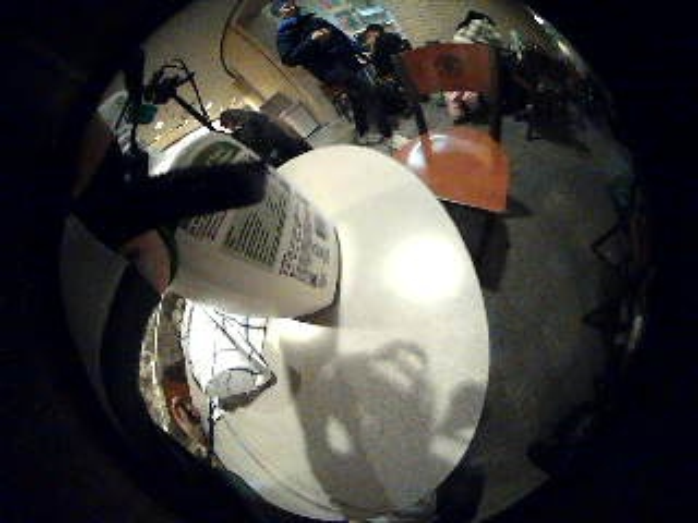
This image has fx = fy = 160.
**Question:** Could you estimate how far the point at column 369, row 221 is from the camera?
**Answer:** Approximately 13.6cm

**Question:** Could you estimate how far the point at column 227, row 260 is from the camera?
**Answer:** Approximately 5.8cm

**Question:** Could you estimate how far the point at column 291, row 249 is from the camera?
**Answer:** Approximately 9.0cm

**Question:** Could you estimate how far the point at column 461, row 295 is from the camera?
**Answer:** Approximately 8.2cm

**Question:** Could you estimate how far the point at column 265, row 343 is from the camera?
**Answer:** Approximately 14.3cm

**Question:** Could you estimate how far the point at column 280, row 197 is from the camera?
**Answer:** Approximately 8.9cm

